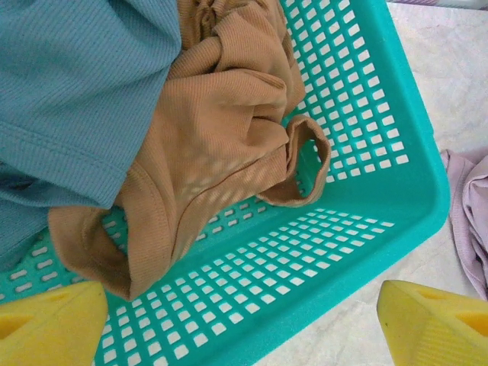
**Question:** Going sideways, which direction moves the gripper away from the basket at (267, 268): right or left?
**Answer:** Left

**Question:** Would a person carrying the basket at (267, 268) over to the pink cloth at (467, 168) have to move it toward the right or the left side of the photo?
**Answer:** Right

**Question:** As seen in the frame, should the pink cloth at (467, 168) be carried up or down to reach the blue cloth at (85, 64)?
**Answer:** Up

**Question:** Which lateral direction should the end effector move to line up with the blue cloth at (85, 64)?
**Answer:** Left

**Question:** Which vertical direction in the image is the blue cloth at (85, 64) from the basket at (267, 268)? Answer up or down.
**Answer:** Up

